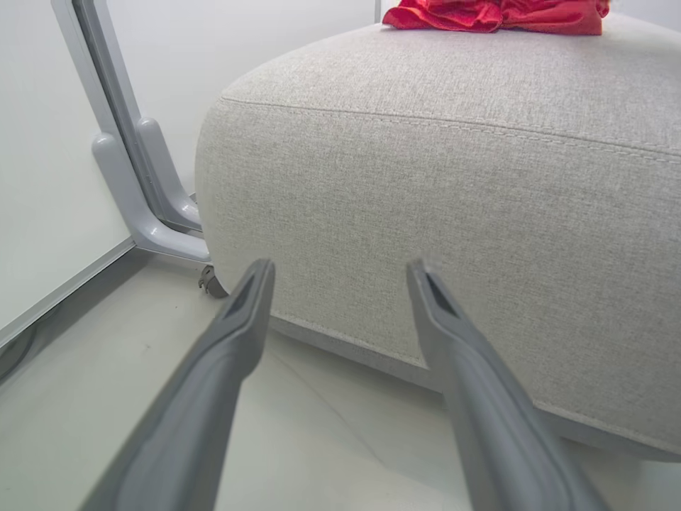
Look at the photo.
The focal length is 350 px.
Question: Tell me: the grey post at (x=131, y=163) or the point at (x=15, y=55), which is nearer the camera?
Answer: The point at (x=15, y=55).

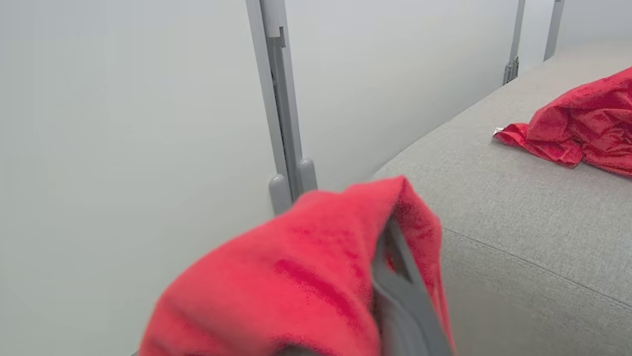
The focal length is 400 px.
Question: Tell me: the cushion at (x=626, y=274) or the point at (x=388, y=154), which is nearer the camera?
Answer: The cushion at (x=626, y=274).

